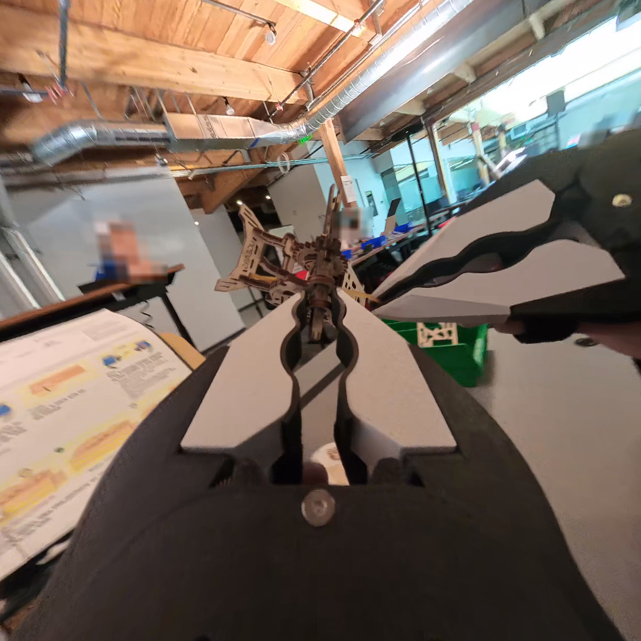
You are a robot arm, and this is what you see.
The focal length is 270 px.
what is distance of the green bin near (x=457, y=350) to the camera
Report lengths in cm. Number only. 49.4
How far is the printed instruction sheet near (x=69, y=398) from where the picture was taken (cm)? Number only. 37.4
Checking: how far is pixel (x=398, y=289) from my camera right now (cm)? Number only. 14.6
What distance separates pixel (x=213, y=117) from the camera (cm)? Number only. 330.5
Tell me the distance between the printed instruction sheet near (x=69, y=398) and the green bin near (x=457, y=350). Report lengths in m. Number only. 0.616
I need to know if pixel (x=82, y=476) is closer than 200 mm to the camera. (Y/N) N
